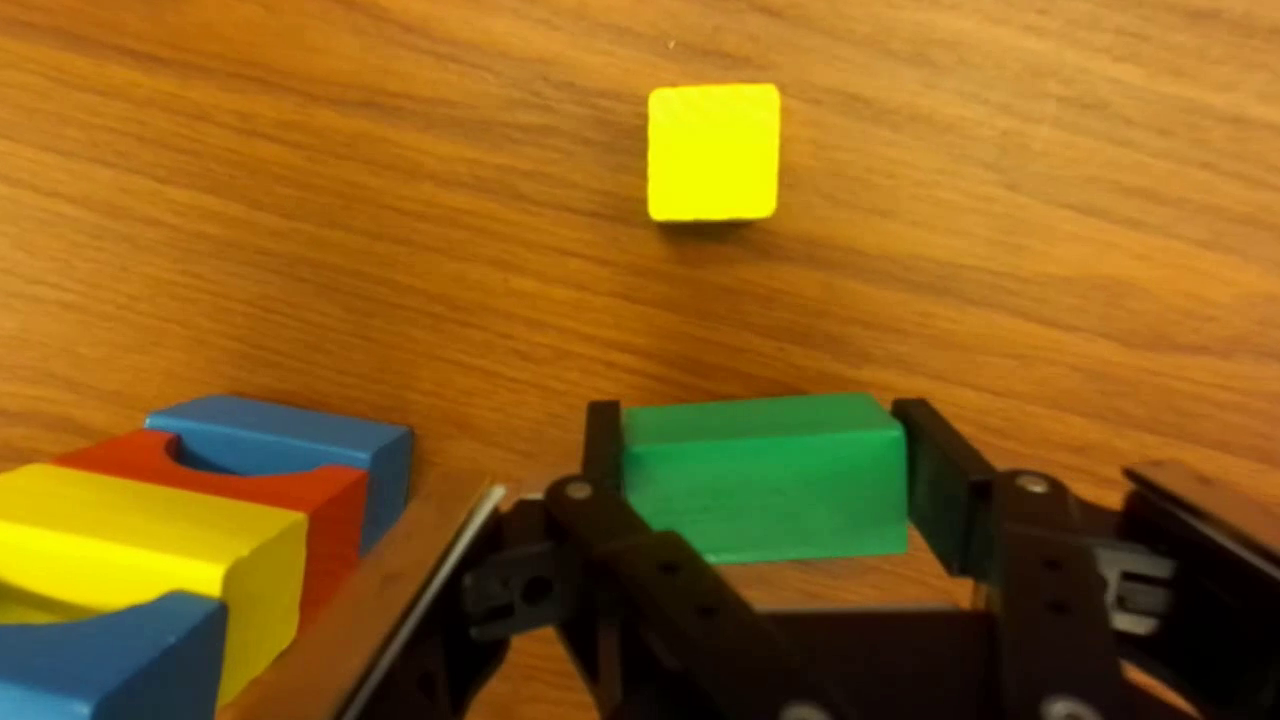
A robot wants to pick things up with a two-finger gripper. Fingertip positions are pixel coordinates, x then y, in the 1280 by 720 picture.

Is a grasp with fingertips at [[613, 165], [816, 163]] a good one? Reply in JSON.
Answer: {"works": true}

